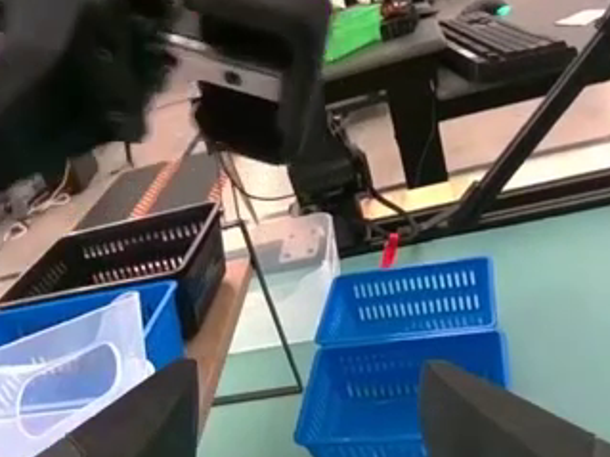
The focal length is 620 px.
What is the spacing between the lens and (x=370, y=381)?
53.1 centimetres

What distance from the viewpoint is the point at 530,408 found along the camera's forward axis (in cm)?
8.4

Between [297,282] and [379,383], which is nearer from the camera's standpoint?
[379,383]

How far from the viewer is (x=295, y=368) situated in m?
0.594

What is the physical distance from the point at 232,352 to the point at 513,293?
11.50 inches

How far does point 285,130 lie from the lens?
7.30 inches

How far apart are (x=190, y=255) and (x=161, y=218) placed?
0.102 m

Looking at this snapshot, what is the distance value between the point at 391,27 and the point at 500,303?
0.712 metres

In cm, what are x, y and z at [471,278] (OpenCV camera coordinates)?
(15.6, 4.8, 60.0)

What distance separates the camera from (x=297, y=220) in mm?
761

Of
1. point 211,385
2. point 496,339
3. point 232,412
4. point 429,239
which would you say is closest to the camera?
point 211,385

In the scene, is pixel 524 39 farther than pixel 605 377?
Yes

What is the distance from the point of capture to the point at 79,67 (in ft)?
0.557

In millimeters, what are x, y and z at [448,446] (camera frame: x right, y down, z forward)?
(21, 33, 92)

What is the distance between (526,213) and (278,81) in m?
0.609

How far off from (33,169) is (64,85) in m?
0.027

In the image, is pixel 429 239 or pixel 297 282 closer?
pixel 297 282

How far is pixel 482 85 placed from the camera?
41.91 inches

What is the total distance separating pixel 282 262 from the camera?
29.32 inches

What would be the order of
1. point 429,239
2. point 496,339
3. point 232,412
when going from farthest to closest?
1. point 429,239
2. point 232,412
3. point 496,339

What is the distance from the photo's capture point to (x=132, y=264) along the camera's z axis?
50.6cm

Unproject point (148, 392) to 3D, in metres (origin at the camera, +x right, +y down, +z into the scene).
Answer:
(-0.023, 0.024, 0.087)

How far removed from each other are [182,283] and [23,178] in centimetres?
22.6
